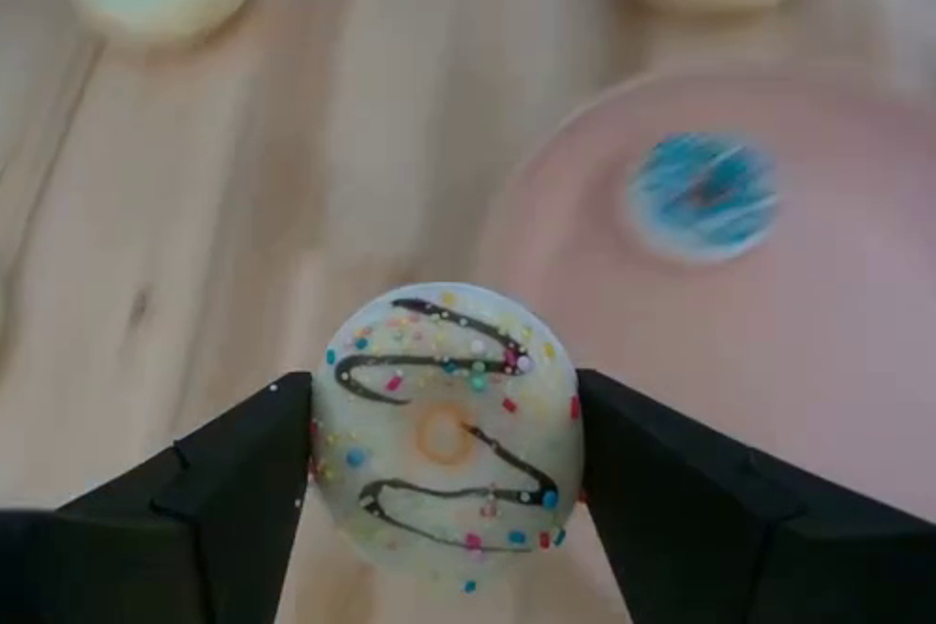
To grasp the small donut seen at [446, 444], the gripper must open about 0.042 m.
